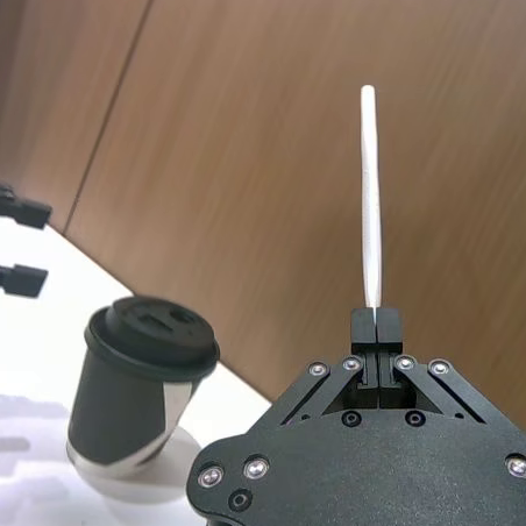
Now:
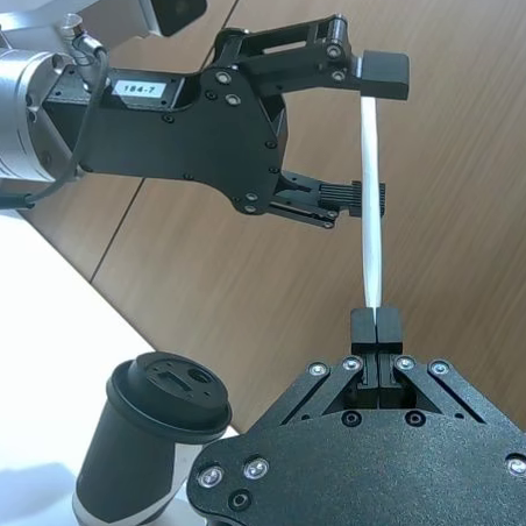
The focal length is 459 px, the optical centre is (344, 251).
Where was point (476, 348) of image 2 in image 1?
[465, 268]
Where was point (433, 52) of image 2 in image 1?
out of view
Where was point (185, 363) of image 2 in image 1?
[166, 305]
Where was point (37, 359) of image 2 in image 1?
[15, 313]
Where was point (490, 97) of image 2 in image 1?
out of view
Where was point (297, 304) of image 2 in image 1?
[279, 237]
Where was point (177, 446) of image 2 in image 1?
[165, 385]
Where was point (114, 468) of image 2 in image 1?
[104, 413]
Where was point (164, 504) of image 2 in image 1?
[161, 443]
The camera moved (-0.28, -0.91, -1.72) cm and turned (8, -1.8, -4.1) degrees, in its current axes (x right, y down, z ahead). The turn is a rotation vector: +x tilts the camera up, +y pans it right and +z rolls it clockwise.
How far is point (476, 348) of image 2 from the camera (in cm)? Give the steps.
Match in image 1: (465, 268)
Lens distortion: small
Without the rotation = (465, 268) rotated by (-8, 1.8, 4.1) degrees = (479, 343)
Disparity in y = 343 - 348 = -5 px, too small to triangulate
Depth ≈ 40.8 cm
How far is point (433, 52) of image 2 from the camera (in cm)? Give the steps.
Match in image 1: out of view, so can't triangulate
Depth ≈ 49.1 cm
